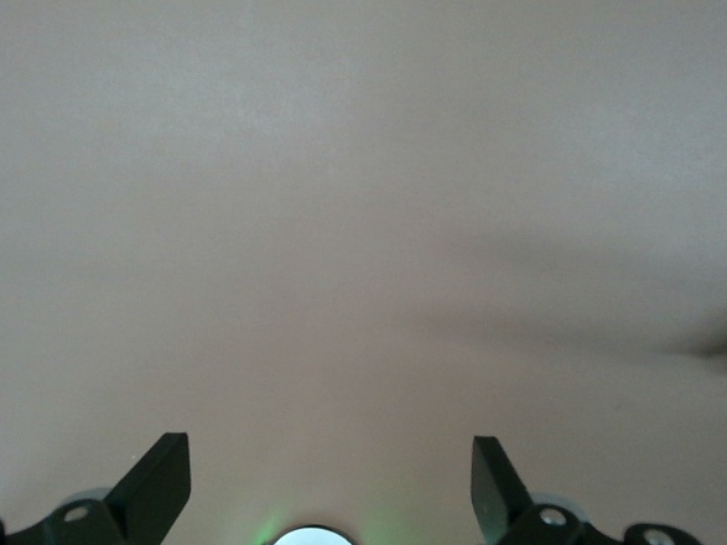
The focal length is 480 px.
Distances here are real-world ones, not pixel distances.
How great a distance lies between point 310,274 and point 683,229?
451 millimetres

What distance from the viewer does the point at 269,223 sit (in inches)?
23.56

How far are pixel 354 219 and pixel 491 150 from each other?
0.18 metres

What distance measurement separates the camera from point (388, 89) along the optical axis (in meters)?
0.56

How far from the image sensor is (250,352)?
638mm

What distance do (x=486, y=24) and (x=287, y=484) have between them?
64.5 centimetres

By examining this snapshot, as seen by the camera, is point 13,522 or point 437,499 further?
point 13,522

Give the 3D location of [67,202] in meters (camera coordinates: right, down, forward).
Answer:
(-0.379, -0.089, 0.610)

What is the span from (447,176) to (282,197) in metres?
0.20

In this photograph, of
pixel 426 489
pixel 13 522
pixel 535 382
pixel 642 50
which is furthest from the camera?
pixel 13 522

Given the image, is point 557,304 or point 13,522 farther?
point 13,522

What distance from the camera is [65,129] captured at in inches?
23.23

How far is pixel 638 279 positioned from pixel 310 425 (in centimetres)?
46.2

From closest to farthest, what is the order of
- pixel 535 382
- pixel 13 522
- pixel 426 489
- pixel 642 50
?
pixel 642 50
pixel 535 382
pixel 426 489
pixel 13 522

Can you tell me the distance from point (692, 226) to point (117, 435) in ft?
2.65

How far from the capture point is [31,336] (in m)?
0.66

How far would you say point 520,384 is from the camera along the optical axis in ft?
2.04

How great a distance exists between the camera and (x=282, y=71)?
0.56 m

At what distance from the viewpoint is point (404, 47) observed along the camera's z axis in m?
0.55

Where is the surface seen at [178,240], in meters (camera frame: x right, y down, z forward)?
(-0.235, -0.040, 0.611)

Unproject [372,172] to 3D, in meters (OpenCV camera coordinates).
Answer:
(0.010, -0.119, 0.577)

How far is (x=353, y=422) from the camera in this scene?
65.0 cm
